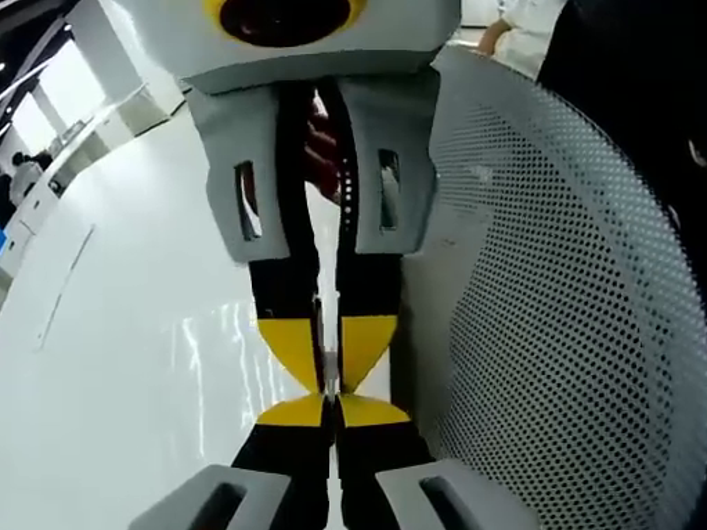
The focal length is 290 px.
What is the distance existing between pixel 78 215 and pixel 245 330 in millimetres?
715

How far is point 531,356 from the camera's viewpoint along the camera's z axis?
132 millimetres

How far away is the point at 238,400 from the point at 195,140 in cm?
55.1

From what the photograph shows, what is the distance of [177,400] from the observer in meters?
0.21

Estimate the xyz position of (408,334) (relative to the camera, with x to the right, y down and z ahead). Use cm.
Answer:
(4.3, 5.3, 22.0)

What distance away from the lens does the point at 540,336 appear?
131 mm

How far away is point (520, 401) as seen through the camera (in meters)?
0.13

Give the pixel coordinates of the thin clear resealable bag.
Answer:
(321, 327)

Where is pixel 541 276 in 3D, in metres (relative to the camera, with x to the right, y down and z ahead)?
(0.102, 0.006, 0.135)

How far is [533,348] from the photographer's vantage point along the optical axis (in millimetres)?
132

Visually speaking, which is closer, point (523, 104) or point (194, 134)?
point (523, 104)

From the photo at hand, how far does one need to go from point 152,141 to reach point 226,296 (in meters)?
0.68

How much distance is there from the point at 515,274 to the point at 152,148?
2.672 feet

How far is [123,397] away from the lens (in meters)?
0.21

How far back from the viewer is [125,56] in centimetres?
208.1

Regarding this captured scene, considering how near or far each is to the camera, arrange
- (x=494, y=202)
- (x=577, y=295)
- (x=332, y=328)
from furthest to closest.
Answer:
1. (x=332, y=328)
2. (x=494, y=202)
3. (x=577, y=295)

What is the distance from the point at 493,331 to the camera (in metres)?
0.16

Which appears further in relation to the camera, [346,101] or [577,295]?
[577,295]

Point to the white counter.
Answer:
(139, 382)

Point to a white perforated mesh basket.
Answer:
(567,341)
